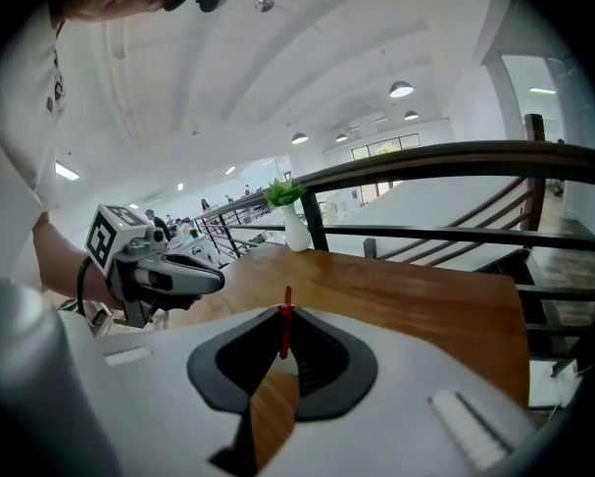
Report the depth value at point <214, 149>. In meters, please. Around 3.913 m.
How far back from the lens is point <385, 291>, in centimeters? Depth: 32.6 cm.
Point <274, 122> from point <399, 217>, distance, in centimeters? Approximately 549.7 cm.
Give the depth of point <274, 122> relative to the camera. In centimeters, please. Roughly 468.0 cm.
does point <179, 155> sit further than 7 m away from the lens No
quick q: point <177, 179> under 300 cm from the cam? No
